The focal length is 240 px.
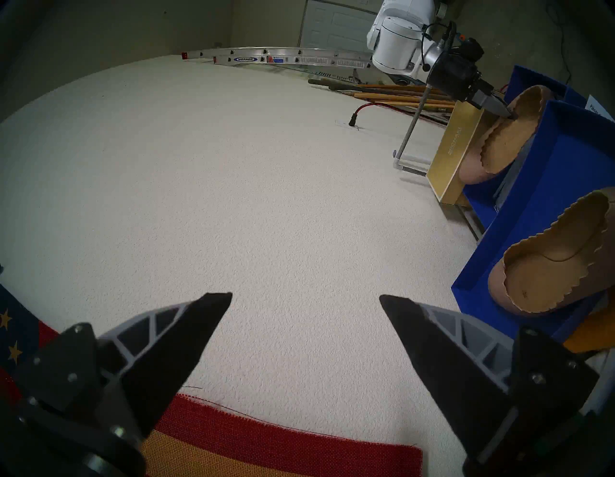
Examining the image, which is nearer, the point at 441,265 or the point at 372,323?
the point at 372,323

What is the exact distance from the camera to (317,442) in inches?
8.46

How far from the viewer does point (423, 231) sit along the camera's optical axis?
1.810ft

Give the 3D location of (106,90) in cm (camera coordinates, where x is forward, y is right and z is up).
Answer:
(99.5, -106.9, 78.3)

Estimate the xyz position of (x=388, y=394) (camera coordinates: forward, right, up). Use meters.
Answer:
(0.274, 0.104, -0.200)

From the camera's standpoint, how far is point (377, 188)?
0.667m

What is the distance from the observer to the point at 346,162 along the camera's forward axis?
0.756 m

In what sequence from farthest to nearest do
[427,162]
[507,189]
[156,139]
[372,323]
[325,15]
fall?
[325,15] > [427,162] > [156,139] > [507,189] > [372,323]

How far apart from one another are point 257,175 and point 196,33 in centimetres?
331.3

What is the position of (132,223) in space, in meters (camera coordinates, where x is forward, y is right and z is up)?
(0.399, -0.321, 0.024)

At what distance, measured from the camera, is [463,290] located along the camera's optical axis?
13.60 inches

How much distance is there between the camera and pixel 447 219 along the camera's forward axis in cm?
61.8

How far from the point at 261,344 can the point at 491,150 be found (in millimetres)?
542

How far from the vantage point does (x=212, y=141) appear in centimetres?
69.5

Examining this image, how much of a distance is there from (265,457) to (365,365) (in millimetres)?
164

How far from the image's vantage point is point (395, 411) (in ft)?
0.848

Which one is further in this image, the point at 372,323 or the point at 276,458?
the point at 372,323

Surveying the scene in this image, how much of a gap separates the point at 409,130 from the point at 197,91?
1072 millimetres

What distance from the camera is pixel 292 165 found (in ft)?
2.204

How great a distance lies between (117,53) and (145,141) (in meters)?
1.884

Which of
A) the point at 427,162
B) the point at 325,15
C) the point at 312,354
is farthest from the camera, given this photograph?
the point at 325,15

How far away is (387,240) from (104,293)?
0.515 m
